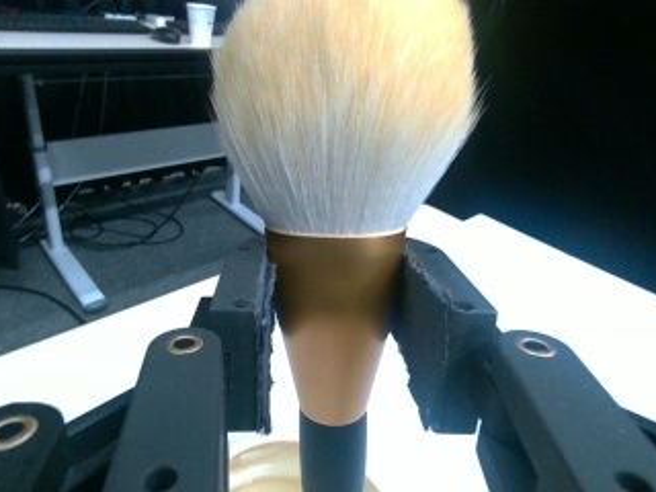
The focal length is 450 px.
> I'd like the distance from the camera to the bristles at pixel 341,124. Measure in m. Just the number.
0.078
